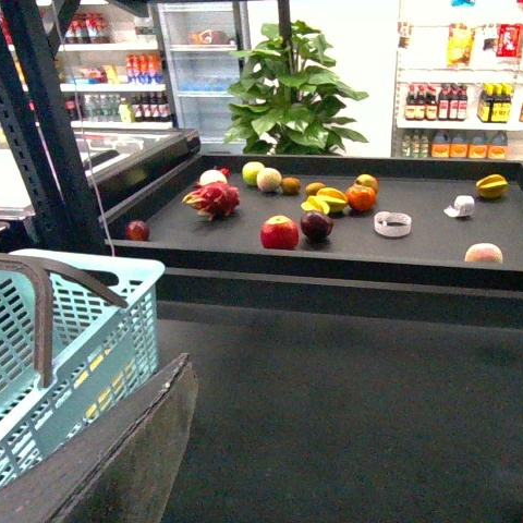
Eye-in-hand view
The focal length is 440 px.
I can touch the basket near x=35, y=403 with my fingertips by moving 0.278 m to the left, 0.238 m down and 0.203 m forward.
